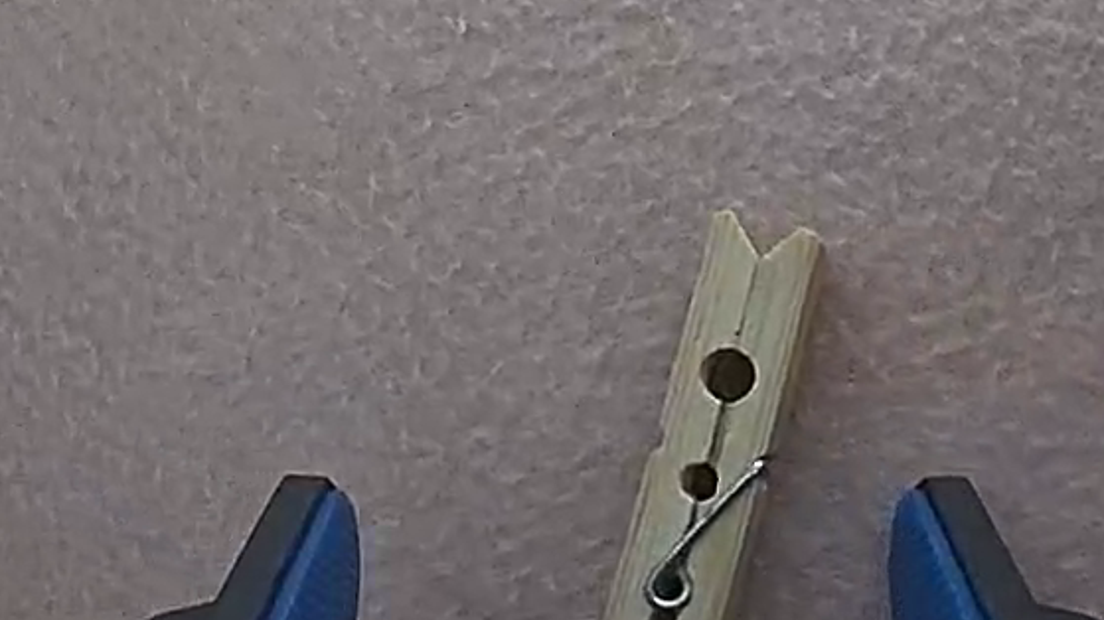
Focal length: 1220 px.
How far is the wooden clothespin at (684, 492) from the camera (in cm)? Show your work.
True size: about 1.3 cm
Edge pixels: (640, 480), (756, 513)
Size in the image = sqrt((756 - 640)^2 + (513 - 480)^2) = 121 px
Depth = focal length * true size / size in the image = 1220 * 1.3 / 121 = 13.1 cm
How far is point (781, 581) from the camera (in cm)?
12.6
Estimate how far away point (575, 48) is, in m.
0.147
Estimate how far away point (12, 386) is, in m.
0.157
